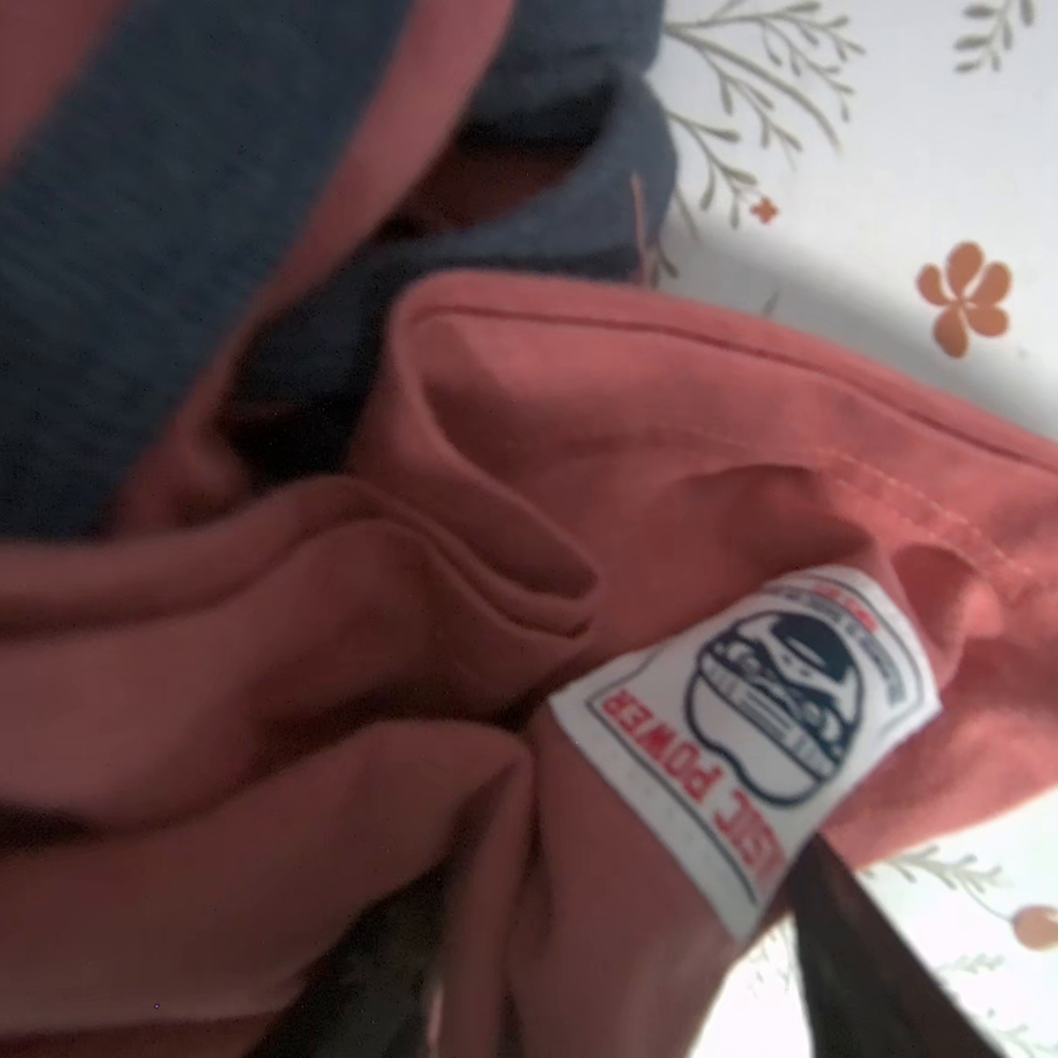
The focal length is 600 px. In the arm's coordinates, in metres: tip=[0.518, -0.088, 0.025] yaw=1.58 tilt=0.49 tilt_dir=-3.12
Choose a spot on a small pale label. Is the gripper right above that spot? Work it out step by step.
Small pale label: pixel (733, 725)
Going straight down, the gripper lands at: (614, 847)
Offset right in the picture ~ 0.015 m
Offset up in the picture ~ 0.027 m
Picture right, in the arm's axes = (cos(yaw), sin(yaw)) = (cos(1.58), sin(1.58)) = (-0.009, 1.000)
Picture up, in the arm's axes = (-sin(yaw), cos(yaw)) = (-1.000, -0.009)
Move = offset right * picture right + offset up * picture up = 0.015 * (-0.009, 1.000) + 0.027 * (-1.000, -0.009) = (-0.027, 0.015) m
Goal = tip + move = (0.518, -0.088) + (-0.027, 0.015) = (0.491, -0.073) m
Distance to move = sqrt((-0.027)**2 + 0.015**2) = 0.031 m
Lined up (within 0.02 m)? 0.031 >= 0.02, so no
